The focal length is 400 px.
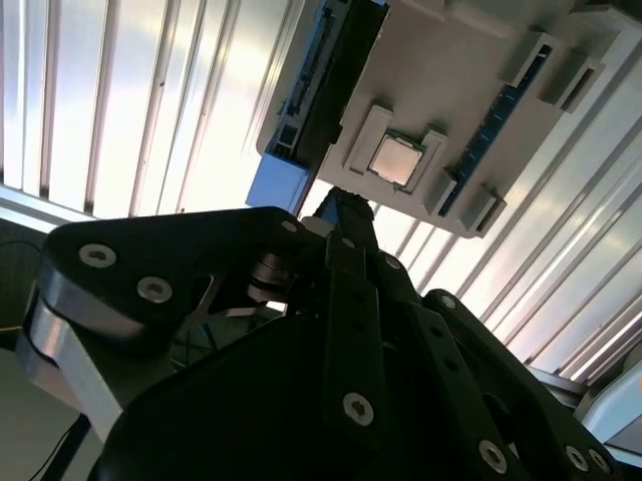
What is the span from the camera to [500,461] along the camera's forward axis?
0.069 m

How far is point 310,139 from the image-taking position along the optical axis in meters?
0.166

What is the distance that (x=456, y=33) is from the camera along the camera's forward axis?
0.899ft

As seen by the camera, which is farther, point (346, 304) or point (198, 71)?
point (198, 71)

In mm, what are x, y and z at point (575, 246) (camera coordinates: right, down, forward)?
(236, 8, 364)

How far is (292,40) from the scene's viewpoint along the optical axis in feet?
0.924

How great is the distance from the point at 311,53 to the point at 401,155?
6.73 inches

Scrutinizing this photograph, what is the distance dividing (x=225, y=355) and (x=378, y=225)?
29.8cm

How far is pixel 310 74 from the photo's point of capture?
0.154 metres

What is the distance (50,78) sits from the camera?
12.06 inches

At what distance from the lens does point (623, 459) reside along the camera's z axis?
45.6 centimetres

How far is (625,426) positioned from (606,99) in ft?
1.151

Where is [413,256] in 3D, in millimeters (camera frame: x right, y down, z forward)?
(89, 18, 376)

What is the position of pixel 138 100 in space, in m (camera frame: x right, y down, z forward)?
(-0.143, -0.109, 0.313)

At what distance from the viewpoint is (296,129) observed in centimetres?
16.4

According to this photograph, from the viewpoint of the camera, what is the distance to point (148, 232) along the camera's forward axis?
0.290 ft

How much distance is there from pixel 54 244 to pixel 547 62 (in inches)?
11.70

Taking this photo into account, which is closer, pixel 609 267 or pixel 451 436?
pixel 451 436

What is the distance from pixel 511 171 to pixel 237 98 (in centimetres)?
22.8

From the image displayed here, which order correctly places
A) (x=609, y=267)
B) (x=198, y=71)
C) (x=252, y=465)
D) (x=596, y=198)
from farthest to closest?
(x=609, y=267) > (x=596, y=198) > (x=198, y=71) > (x=252, y=465)

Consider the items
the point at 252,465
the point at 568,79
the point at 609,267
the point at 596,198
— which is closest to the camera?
the point at 252,465

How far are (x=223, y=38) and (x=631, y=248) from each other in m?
0.398

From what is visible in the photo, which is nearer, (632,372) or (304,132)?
(304,132)
